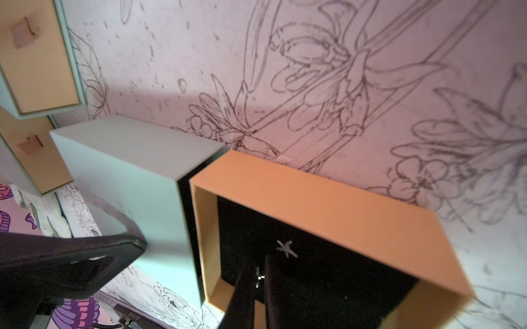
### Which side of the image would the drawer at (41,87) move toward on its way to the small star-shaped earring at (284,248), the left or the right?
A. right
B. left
A

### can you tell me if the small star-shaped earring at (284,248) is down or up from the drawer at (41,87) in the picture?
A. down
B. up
A

